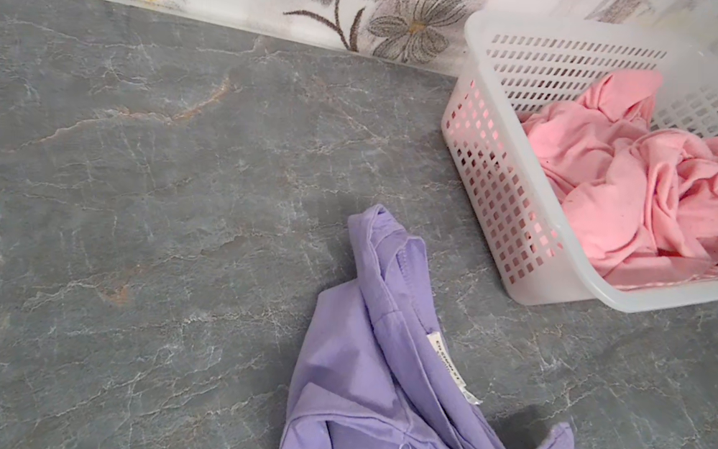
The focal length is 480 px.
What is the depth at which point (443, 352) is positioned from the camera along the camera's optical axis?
1.298 ft

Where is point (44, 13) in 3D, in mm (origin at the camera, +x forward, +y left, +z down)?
(378, 276, -176)

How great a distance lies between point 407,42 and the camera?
0.587m

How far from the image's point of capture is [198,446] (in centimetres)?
29.2

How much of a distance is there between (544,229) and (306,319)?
0.638 feet

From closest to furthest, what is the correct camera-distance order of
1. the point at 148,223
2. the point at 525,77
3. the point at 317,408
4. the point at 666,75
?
the point at 317,408 → the point at 148,223 → the point at 525,77 → the point at 666,75

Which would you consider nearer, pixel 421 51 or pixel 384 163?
pixel 384 163

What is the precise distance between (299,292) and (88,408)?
0.171m

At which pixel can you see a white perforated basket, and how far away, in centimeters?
(491, 165), 46.6 centimeters

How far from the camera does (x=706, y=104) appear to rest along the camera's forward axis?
633 mm

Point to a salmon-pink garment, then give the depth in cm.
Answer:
[649, 188], 49.7 cm

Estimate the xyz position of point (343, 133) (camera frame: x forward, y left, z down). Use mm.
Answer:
(480, 19, -83)

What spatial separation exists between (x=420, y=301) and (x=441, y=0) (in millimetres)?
328

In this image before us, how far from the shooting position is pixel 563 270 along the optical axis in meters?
0.404

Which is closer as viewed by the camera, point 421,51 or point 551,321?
point 551,321

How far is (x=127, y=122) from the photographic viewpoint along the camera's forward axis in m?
0.370

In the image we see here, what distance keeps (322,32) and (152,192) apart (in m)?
0.287

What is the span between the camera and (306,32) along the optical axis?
0.540 m

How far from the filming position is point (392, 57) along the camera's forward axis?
60.2cm
